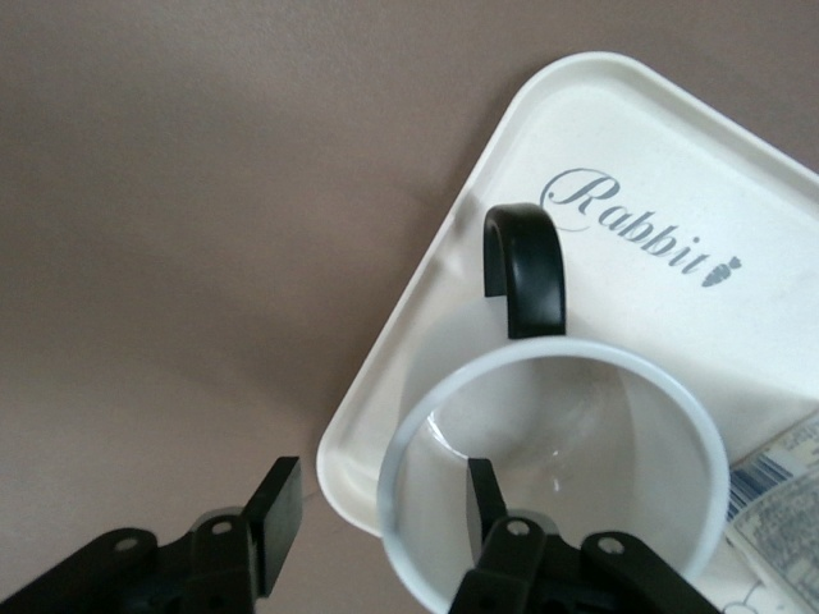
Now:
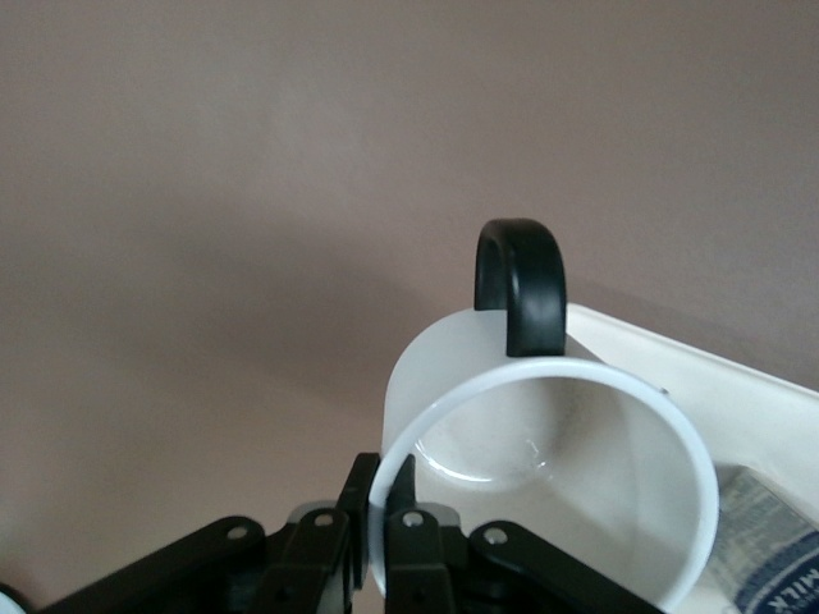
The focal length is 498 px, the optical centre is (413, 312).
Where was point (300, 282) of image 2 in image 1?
out of view
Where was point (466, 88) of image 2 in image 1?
out of view
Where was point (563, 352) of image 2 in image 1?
moved
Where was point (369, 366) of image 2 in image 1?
[191, 148]
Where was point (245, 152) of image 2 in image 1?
out of view
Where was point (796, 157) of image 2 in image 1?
out of view
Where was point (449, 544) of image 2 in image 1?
on the gripper
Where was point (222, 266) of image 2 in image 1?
out of view
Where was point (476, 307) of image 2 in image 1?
moved
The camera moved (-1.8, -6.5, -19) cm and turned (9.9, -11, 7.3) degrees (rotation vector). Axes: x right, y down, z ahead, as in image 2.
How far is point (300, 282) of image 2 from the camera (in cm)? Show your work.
Same point in image 1: out of view, so can't triangulate
Depth by eye ≈ 41.7 cm
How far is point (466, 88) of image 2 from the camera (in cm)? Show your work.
Same point in image 1: out of view, so can't triangulate
Depth by eye ≈ 37.9 cm
